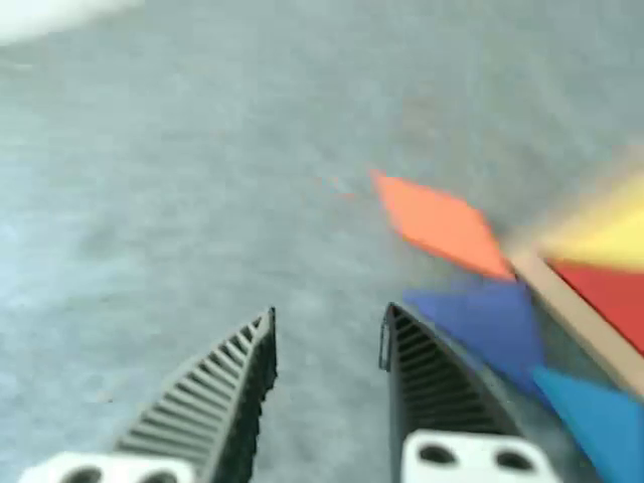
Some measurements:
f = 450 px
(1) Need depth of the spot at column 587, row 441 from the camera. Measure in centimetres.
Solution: 14.3 centimetres
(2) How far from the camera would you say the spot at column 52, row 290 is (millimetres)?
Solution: 242 millimetres
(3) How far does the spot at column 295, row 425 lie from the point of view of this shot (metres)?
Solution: 0.178 metres
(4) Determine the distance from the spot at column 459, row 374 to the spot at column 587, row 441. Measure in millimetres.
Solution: 81 millimetres
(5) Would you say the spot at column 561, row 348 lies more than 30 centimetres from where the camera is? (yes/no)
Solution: no
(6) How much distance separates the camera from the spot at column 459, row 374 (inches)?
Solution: 3.7 inches
